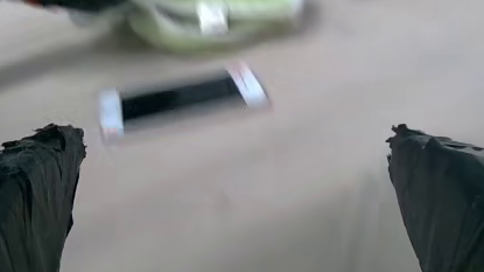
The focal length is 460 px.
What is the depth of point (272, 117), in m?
0.305
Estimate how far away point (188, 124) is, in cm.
31.3
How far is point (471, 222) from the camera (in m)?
0.068
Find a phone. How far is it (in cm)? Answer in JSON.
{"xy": [235, 86], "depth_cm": 34.6}
